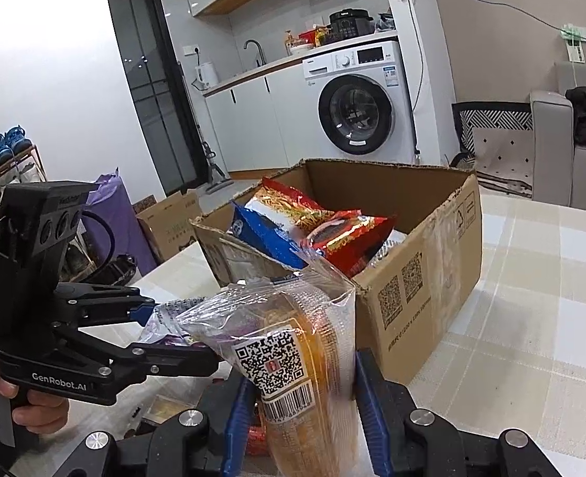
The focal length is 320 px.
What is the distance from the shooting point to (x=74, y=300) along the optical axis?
16.0cm

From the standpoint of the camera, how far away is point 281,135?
2.88 metres

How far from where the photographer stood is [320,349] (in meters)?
0.10

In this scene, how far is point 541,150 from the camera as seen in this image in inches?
46.57

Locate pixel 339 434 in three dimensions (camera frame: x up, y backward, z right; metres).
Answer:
(-0.073, -0.104, 0.017)

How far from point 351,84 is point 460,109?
934mm

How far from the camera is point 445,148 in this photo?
79.11 inches

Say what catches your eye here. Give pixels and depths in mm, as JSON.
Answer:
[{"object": "checked tablecloth", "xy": [577, 335], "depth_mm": 171}, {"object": "open box", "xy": [421, 272], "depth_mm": 165}]

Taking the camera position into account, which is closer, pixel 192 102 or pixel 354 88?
pixel 354 88

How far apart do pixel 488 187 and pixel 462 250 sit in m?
1.94

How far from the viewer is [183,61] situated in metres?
3.09

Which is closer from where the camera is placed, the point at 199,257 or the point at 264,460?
the point at 264,460

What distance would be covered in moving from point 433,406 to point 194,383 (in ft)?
0.62

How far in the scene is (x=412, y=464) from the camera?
0.188ft

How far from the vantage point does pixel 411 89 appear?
1802mm

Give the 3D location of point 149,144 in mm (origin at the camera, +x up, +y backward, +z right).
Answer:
(1015, -3041, -1498)

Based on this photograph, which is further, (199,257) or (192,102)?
(192,102)

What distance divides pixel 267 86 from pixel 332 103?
830 mm
